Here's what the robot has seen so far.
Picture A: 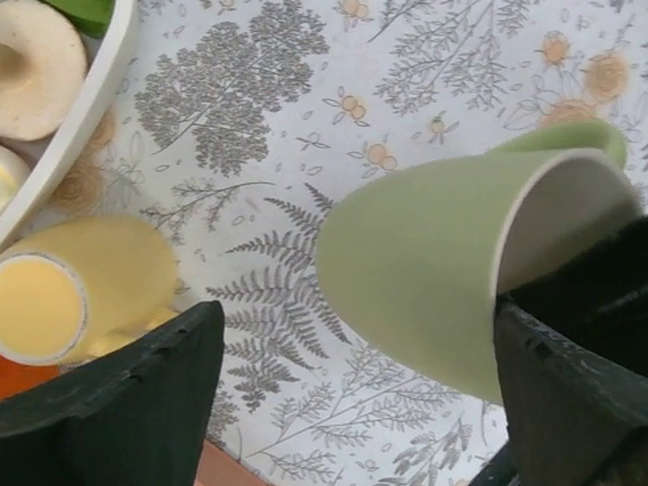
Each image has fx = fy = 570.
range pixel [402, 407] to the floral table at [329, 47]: 244 millimetres
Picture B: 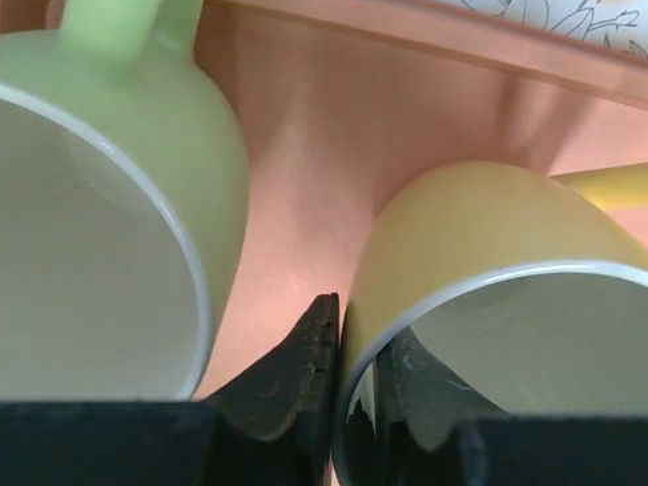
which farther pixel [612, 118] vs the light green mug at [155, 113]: pixel [612, 118]
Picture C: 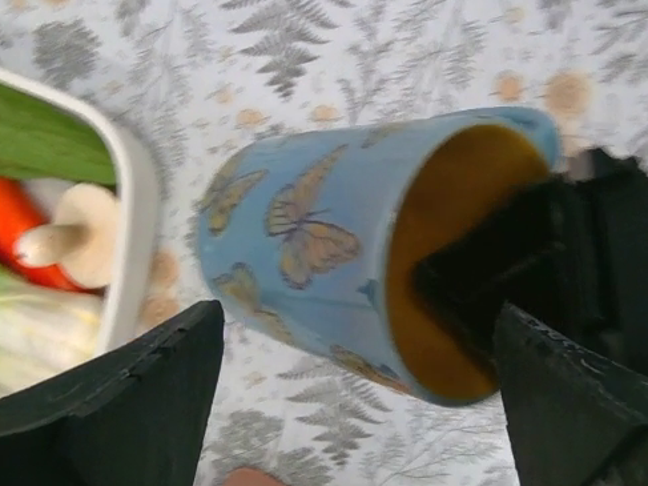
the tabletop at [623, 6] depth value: 355 millimetres
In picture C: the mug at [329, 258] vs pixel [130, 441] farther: the mug at [329, 258]
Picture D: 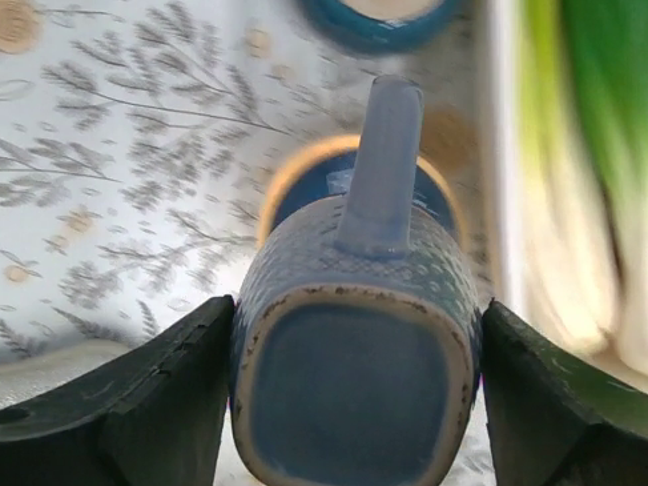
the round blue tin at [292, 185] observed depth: 271 millimetres
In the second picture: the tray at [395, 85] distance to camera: 187 millimetres
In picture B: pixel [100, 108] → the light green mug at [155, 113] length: 14 millimetres
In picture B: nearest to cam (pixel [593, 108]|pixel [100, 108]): pixel [100, 108]
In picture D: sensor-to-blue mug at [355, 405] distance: 104 millimetres
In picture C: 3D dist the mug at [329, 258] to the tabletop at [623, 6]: 321 millimetres
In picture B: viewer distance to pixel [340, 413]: 104 millimetres
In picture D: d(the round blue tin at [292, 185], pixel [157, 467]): 190 millimetres
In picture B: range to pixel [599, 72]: 163 millimetres
